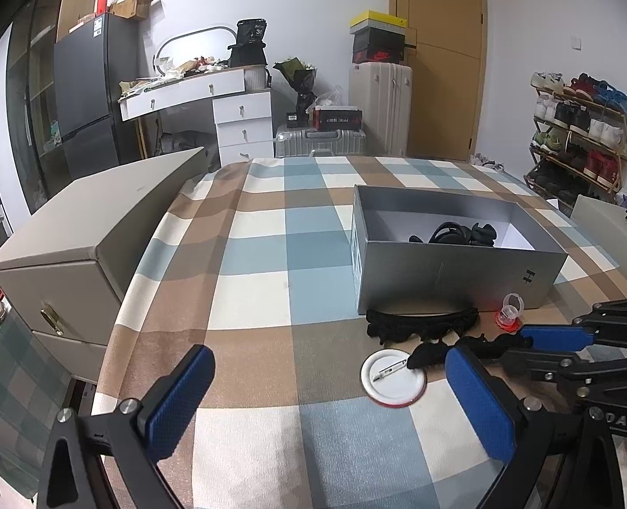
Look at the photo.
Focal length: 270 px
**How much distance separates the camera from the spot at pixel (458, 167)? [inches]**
20.9 in

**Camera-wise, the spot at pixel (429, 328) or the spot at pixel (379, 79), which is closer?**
the spot at pixel (429, 328)

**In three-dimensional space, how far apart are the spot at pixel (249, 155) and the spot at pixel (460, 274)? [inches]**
62.8 in

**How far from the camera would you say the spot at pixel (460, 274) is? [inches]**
6.5 in

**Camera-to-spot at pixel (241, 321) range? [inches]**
7.6 in

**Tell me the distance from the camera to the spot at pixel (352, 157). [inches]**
21.5 in

